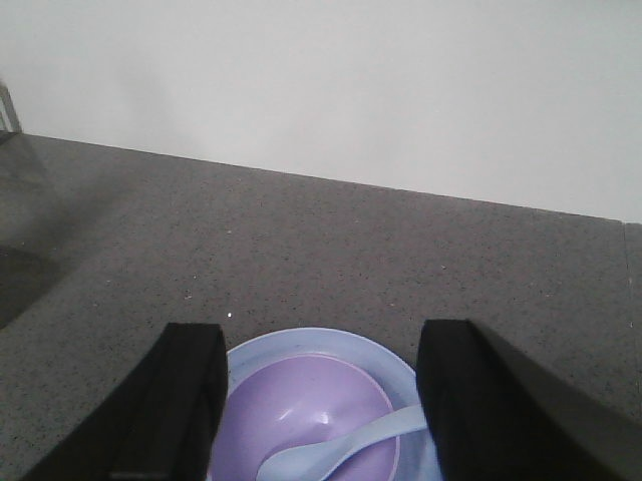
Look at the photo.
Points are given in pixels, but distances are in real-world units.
Distance, pixel 337,118 to pixel 525,245?

28.4 cm

Need depth of pixel 167,37 from the camera.

69.0 cm

Which would the camera see as farther away: pixel 258,117 or pixel 525,245?

Pixel 258,117

Compute the depth of pixel 576,36 in camera coordinates.

49.6 cm

So how far is pixel 576,36 from pixel 258,117?

40.7 cm

